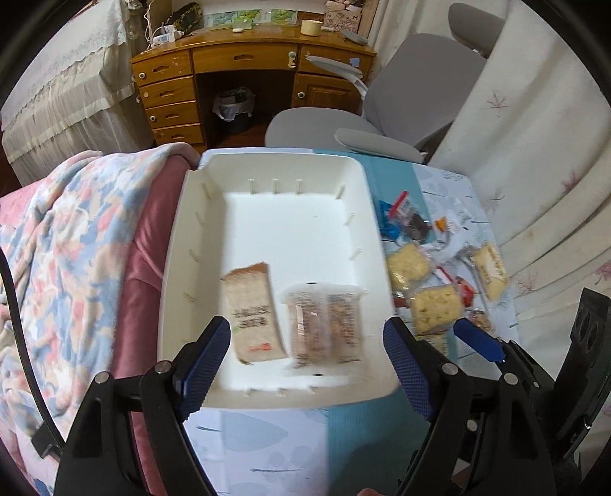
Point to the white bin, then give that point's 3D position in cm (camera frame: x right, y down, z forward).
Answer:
(180, 262), at (-14.8, 0.4, 25.4)

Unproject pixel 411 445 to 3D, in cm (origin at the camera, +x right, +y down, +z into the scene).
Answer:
(16.0, 28.0, 24.4)

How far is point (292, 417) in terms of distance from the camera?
0.25m

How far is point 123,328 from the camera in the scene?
380mm

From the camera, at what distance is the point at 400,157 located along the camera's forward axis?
46.8cm

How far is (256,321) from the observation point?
28.3cm

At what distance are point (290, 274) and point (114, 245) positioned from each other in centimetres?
40.8

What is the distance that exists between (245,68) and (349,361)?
117.0 cm

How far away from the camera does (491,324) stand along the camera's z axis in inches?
12.38

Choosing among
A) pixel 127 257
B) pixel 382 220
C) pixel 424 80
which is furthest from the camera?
pixel 424 80

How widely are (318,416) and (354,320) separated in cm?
13.8

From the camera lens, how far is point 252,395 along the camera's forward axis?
239 mm

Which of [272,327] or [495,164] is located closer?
[272,327]

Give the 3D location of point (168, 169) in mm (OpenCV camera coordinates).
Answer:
(-373, -246, 537)

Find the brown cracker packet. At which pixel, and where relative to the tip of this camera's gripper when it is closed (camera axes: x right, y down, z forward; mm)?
[254,310], offset (-63, 31, 158)

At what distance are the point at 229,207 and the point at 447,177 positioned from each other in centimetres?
50.4

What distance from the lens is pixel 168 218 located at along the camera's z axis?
0.54 metres

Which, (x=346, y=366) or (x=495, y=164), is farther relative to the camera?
(x=495, y=164)

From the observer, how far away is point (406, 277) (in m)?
0.32
